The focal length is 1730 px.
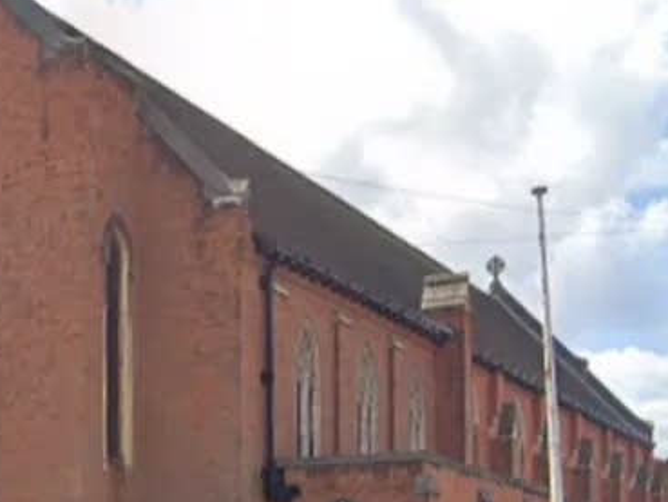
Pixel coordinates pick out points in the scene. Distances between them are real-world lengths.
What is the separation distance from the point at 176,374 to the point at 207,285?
170 cm

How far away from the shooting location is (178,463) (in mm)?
30925

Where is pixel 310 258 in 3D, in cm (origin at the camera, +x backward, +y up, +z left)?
(-3456, -15, 47)

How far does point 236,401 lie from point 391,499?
10.7 ft

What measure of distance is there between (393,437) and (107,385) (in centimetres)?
1094

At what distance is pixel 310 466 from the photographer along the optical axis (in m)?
30.8

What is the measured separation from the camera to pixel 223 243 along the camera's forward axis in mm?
31173

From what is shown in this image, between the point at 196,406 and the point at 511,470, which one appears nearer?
the point at 196,406

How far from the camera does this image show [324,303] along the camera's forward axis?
35.7m

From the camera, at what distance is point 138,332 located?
31.5 meters

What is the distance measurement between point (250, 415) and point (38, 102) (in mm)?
6864

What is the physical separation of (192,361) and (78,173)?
13.0ft

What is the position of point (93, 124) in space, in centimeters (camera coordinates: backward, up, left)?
(-3069, 226, 429)

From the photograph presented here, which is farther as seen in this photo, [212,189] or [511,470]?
[511,470]

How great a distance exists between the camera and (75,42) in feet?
102

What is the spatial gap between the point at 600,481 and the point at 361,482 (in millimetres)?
31981

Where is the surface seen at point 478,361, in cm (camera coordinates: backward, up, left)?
(-4642, -296, -387)

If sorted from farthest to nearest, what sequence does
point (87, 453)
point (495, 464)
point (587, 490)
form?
1. point (587, 490)
2. point (495, 464)
3. point (87, 453)

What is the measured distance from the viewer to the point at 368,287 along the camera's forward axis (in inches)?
1572

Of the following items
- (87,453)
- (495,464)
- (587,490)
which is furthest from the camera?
(587,490)

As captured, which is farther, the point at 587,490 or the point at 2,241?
the point at 587,490

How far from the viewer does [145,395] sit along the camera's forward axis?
31.3 metres

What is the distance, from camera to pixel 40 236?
30.8m
